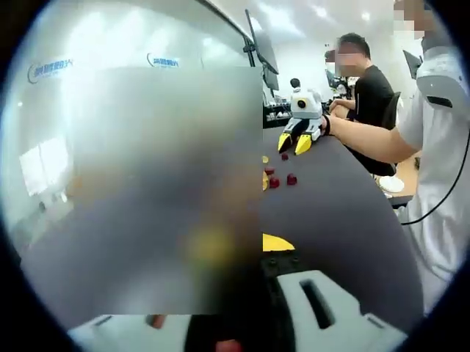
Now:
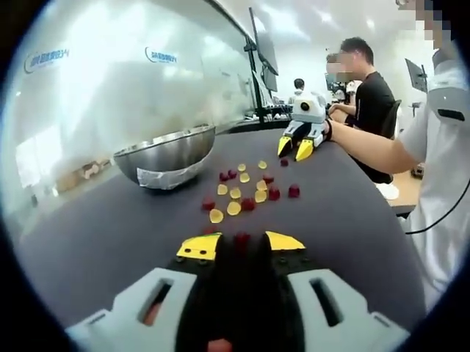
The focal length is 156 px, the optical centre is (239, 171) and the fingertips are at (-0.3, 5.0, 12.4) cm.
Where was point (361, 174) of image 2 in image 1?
[357, 165]
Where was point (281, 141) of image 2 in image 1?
[281, 138]
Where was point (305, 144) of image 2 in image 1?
[304, 139]
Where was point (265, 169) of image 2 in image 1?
[267, 163]
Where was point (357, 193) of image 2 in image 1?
[353, 185]
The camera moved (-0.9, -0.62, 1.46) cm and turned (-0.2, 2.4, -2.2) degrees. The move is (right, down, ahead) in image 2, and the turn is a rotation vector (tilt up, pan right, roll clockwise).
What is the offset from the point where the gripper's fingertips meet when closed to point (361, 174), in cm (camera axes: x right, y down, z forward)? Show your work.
Same point in image 1: (357, 165)
Lens distortion: too large to triangulate
Depth ≈ 19.5 cm
Right of the camera ≈ 19.8 cm
Down from the camera ≈ 0.6 cm
Offset = (right, down, depth) − fingertips = (19.8, 0.6, 19.5) − (-0.3, 5.0, 12.4) = (20.1, -4.4, 7.1) cm
If I closed now, would that point be between the fingertips? no
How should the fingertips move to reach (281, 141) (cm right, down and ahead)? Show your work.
Same point in image 1: (281, 138)
Lens distortion: small
Without the rotation = (281, 138) rotated by (0.2, -2.4, 2.2) degrees = (275, 139)
Disparity in x = 275 − 281 = -6 px, too small to triangulate
Depth ≈ 33.3 cm
Right of the camera ≈ 9.4 cm
Down from the camera ≈ -6.6 cm
Offset = (right, down, depth) − fingertips = (9.4, -6.6, 33.3) − (-0.3, 5.0, 12.4) = (9.7, -11.6, 20.9) cm
If I closed now, would that point be between the fingertips? no
